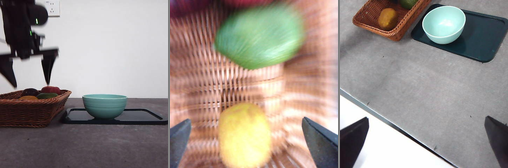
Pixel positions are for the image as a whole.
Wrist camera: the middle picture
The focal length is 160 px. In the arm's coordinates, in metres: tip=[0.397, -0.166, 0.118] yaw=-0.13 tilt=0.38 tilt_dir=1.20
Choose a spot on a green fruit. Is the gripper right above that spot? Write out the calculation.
Green fruit: pixel (260, 35)
Where the gripper would land: (244, 113)
Error right in the image ~ 0.015 m
Error up in the image ~ 0.077 m
Image right, in the arm's axes = (cos(yaw), sin(yaw)) = (cos(-0.13), sin(-0.13)) = (0.992, -0.130)
Image up, in the arm's axes = (-sin(yaw), cos(yaw)) = (0.130, 0.992)
Move = error right * image right + error up * image up = 0.015 * (0.992, -0.130) + 0.077 * (0.130, 0.992) = (0.025, 0.074) m
Target = tip + move = (0.397, -0.166) + (0.025, 0.074) = (0.422, -0.092) m
Length of the move = sqrt(0.025**2 + 0.074**2) = 0.078 m
Lined up (within 0.02 m)? 0.078 >= 0.02, so no
